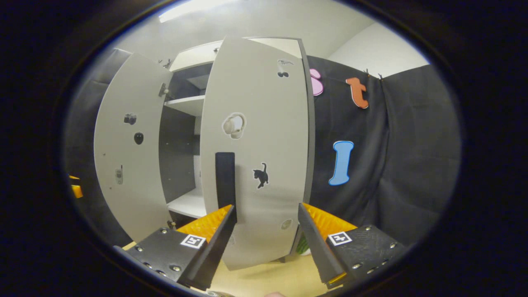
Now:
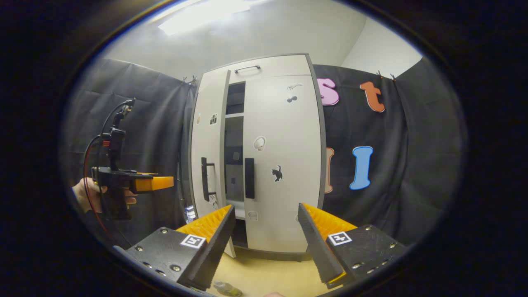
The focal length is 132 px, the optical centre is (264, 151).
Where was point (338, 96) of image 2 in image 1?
[322, 87]
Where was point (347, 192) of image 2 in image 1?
[326, 187]
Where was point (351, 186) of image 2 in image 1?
[330, 181]
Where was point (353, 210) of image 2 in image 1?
[332, 207]
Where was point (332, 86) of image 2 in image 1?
[317, 77]
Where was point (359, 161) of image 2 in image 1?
[339, 156]
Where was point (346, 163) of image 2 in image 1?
[326, 157]
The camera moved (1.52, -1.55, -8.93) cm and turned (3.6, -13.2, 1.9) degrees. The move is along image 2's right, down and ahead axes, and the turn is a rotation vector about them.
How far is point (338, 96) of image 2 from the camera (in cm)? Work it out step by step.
Same point in image 1: (322, 87)
Lens distortion: too large to triangulate
Depth ≈ 69.6 cm
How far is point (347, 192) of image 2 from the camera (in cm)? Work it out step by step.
Same point in image 1: (326, 187)
Lens distortion: too large to triangulate
Depth ≈ 72.5 cm
